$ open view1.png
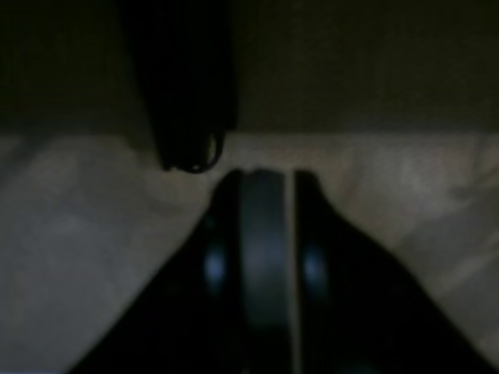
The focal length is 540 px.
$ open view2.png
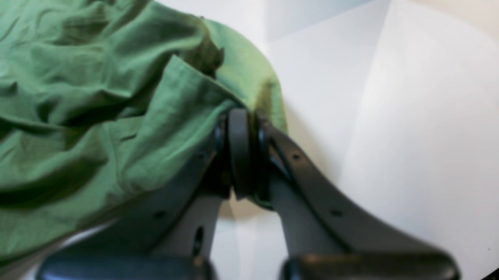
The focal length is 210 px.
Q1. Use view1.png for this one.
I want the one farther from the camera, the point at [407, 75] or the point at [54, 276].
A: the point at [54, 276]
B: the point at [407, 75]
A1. A

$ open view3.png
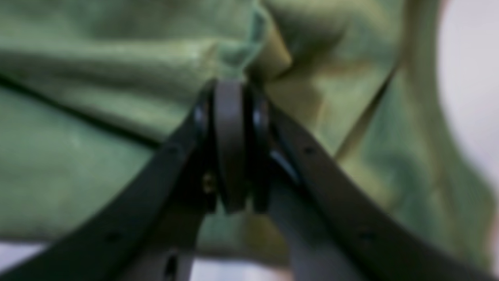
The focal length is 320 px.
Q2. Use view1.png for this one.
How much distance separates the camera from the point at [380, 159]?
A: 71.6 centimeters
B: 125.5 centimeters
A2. A

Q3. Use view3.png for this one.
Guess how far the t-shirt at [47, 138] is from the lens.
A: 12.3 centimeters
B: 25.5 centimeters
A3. A

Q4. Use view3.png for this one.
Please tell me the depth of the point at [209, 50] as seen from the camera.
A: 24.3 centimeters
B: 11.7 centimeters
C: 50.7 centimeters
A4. B

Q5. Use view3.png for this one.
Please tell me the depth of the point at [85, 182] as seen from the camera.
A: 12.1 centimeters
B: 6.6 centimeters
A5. A

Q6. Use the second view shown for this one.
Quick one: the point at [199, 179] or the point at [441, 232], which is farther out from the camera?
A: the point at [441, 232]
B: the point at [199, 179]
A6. A

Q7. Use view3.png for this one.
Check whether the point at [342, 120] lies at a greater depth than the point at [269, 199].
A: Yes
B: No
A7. A

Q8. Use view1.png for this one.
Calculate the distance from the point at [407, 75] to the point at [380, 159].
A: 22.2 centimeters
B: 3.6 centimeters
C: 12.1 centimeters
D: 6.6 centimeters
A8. C

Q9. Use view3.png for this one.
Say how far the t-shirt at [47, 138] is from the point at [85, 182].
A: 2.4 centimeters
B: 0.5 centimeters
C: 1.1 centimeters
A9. A

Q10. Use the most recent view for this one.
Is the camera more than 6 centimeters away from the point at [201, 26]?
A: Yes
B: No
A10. A

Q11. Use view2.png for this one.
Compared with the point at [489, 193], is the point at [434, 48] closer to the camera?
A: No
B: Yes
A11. A

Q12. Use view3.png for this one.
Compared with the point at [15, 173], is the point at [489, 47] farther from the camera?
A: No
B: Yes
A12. B

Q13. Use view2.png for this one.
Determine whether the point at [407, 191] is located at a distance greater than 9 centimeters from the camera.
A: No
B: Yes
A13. B

